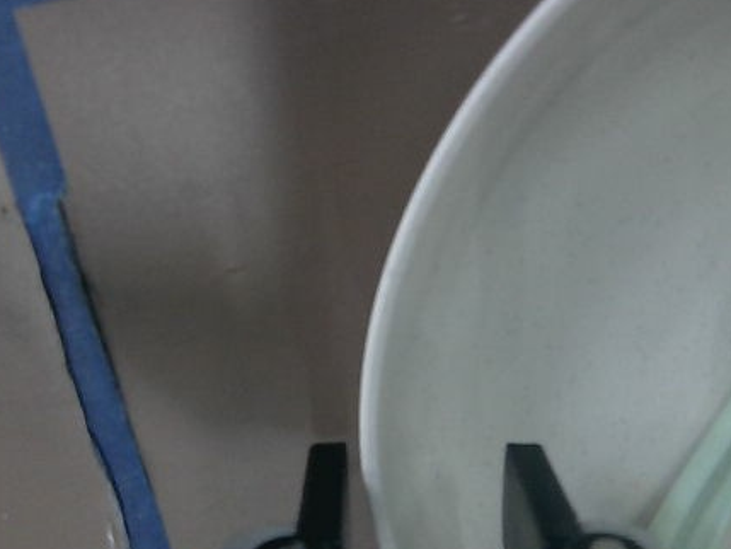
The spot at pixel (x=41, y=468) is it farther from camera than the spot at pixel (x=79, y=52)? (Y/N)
Y

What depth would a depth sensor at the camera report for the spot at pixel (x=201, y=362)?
16.3 centimeters

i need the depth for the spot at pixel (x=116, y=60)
14.2 centimeters

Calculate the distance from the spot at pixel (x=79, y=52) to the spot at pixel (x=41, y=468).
8.6 centimeters

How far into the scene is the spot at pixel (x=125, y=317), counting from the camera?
15.8 centimeters

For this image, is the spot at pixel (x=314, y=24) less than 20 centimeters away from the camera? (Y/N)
Y

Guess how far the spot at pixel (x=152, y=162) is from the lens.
14.8 centimeters

